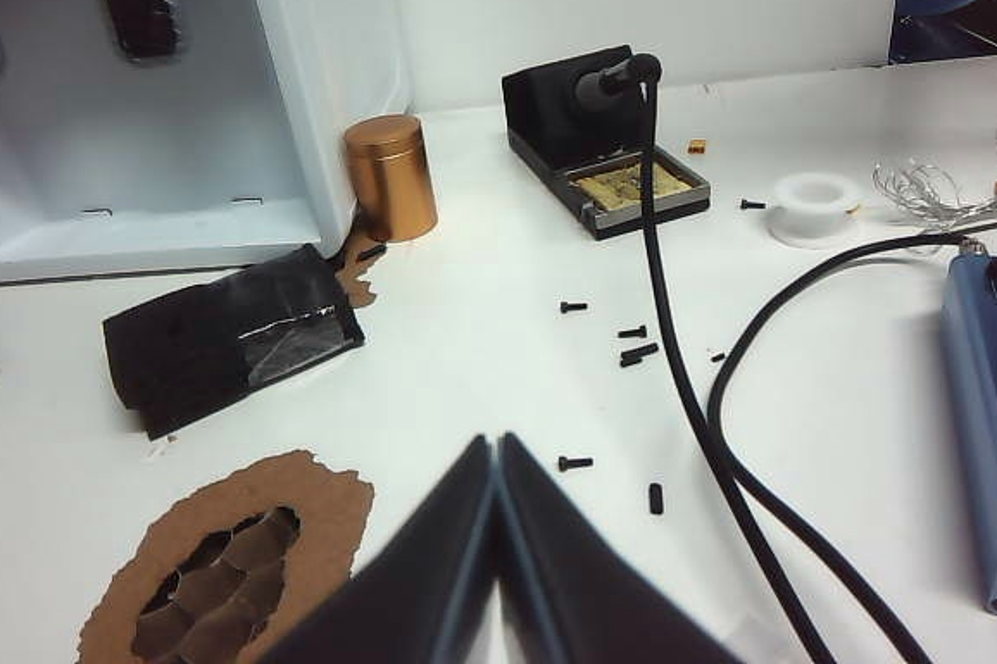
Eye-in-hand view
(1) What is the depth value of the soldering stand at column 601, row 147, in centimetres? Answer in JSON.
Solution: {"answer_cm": 51.2}
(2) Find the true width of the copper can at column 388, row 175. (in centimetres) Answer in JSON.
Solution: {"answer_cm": 4.4}
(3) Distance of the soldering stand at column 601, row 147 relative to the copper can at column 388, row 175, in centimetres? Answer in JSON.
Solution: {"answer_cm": 14.7}
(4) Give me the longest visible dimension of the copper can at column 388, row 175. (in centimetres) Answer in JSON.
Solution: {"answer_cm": 7.5}
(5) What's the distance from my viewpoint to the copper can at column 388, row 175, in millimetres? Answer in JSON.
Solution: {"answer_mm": 450}
